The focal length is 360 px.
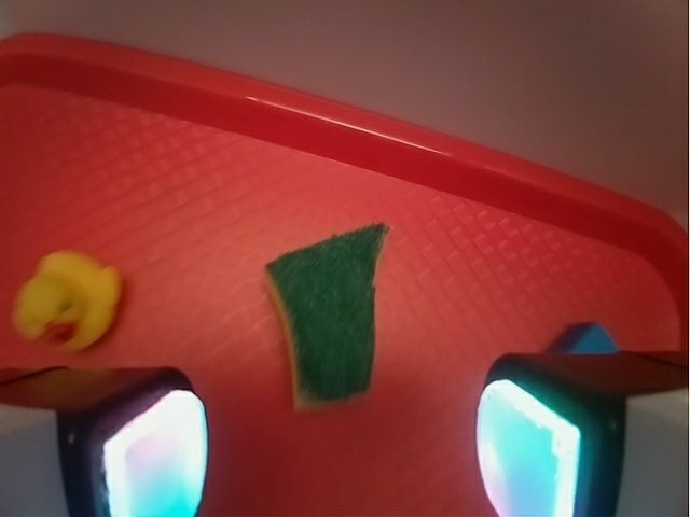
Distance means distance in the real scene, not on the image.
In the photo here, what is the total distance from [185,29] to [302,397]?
0.148m

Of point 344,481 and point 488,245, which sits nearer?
point 344,481

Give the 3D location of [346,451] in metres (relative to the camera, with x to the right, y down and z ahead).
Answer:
(0.007, 0.071, 0.131)

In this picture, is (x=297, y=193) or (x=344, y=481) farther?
(x=297, y=193)

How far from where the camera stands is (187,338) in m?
0.132

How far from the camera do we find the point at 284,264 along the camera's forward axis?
11.7 centimetres

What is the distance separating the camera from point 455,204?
16.1cm

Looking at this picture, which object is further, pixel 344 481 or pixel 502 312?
pixel 502 312

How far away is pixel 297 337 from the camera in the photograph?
0.365ft

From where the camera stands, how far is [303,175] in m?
0.154

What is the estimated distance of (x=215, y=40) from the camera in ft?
0.458

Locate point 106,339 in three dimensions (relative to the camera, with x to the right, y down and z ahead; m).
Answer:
(-0.082, 0.028, 0.128)

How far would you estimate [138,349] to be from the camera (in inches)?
5.06

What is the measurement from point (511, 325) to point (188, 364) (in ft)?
0.438

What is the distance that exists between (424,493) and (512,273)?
0.099 m

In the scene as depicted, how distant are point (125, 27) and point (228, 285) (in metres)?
0.118

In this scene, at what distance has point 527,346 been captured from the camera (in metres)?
0.151

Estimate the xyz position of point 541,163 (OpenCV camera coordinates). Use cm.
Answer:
(9.8, -4.6, 15.8)

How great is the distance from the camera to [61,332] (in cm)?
10.9

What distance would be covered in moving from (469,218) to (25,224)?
187mm

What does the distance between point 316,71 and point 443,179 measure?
7.1 centimetres
